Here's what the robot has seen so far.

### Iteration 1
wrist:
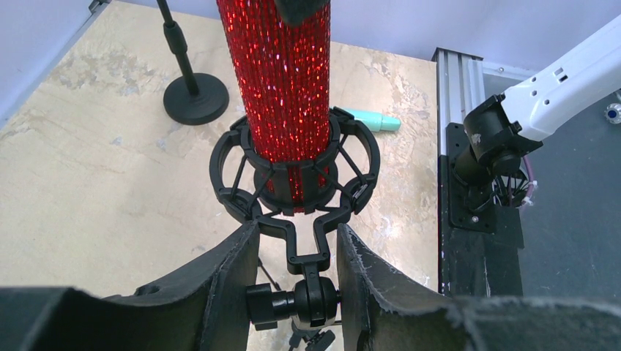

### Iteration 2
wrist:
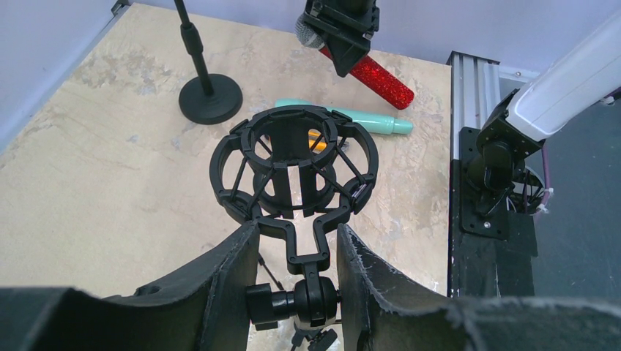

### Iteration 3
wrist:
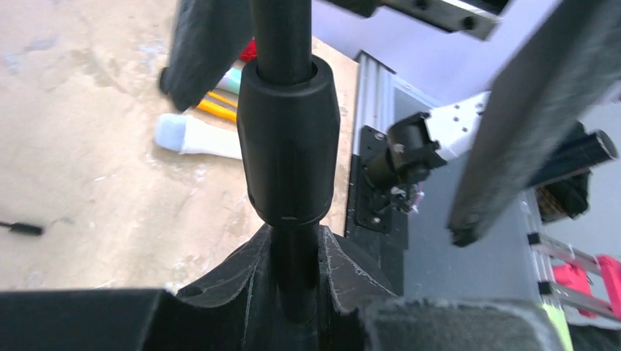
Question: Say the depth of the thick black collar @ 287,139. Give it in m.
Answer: approximately 0.070 metres

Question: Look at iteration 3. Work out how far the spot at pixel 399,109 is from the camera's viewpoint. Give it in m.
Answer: approximately 0.683 metres

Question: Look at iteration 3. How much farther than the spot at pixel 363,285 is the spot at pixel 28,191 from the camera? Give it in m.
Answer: approximately 0.231 metres

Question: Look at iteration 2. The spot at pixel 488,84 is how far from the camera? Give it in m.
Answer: approximately 0.622 metres

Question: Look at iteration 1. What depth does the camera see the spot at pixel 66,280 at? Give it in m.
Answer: approximately 0.397 metres

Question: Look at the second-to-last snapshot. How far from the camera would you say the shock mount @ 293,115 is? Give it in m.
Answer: approximately 0.185 metres

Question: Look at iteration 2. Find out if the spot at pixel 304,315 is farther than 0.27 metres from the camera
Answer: no

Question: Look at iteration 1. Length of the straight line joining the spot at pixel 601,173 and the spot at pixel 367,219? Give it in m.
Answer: approximately 0.432 metres

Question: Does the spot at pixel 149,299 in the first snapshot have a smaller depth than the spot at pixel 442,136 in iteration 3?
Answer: yes

